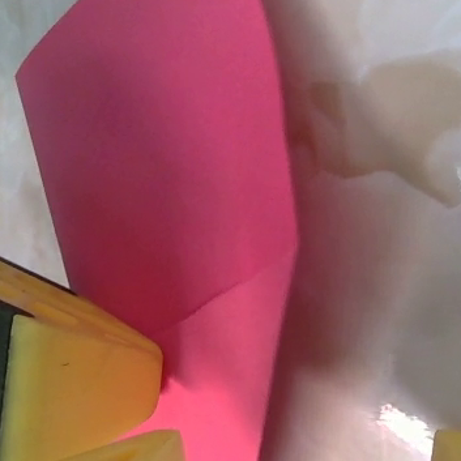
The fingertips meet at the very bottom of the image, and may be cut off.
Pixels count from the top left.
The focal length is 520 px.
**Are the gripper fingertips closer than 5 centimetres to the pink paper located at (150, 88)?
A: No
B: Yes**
A

